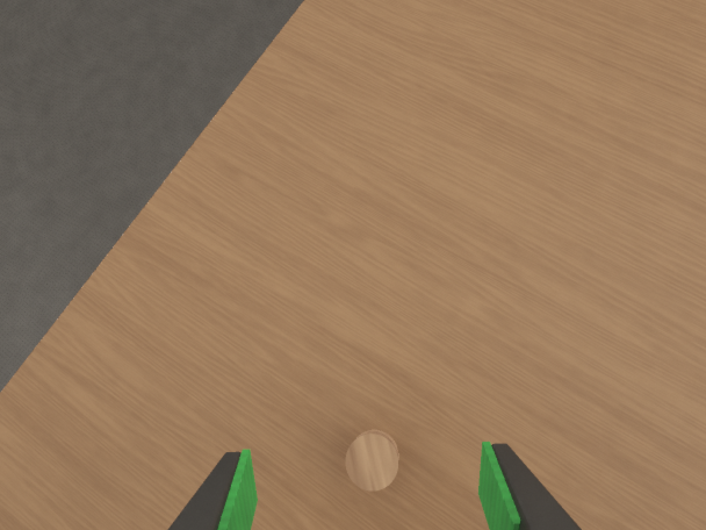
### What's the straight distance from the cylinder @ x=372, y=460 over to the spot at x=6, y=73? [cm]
Roughly 194.6 cm in a straight line.

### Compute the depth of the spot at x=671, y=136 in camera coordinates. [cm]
About 27.8 cm.

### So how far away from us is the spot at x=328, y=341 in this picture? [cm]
Somewhere near 26.5 cm.

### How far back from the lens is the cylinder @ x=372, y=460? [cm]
22.2 cm or so.

